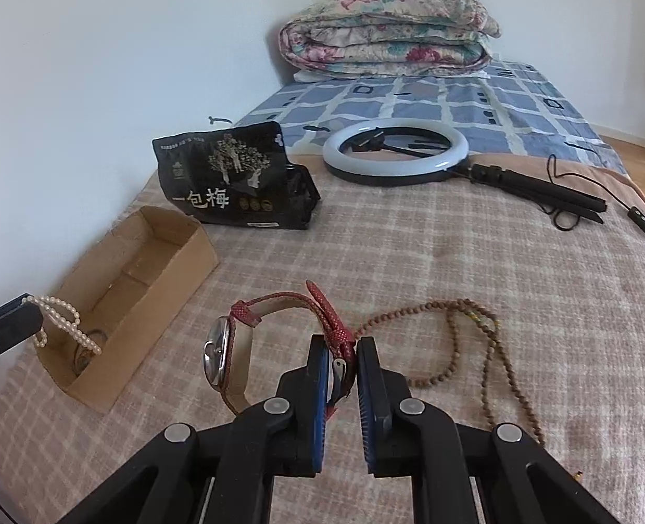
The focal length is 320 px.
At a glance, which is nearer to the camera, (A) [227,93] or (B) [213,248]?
(B) [213,248]

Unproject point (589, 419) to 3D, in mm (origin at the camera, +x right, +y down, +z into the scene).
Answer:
(220, 132, 172)

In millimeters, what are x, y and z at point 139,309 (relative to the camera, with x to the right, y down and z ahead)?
(-189, 49, 290)

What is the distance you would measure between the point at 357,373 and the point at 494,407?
178 millimetres

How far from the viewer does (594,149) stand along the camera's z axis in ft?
1.519

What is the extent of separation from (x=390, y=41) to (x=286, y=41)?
35.0 centimetres

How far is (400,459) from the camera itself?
6.5 cm

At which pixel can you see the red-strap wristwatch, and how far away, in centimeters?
[239, 358], 12.1 centimeters

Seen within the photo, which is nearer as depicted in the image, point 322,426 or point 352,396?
point 322,426

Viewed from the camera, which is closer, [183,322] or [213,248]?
[183,322]

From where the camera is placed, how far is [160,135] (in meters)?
0.630

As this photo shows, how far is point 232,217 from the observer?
1.417ft

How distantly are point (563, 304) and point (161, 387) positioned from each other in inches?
16.43

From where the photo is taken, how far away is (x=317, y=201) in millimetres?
447

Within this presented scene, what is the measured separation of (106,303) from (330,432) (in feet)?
1.166

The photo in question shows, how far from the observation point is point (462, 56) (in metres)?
0.807

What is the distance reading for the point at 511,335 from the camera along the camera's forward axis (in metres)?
0.248

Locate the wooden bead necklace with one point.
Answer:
[439,341]

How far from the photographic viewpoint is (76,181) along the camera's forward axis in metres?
0.451
